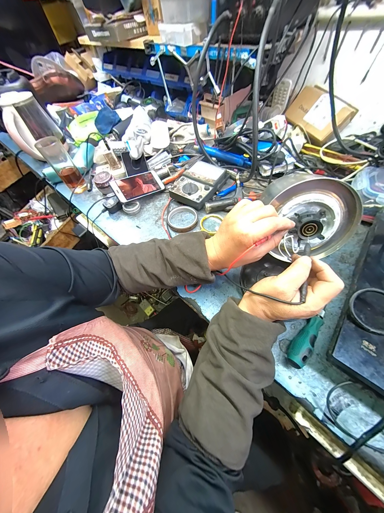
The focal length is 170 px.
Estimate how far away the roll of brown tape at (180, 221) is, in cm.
48.5
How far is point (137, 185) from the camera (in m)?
0.523
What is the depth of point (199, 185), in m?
0.511
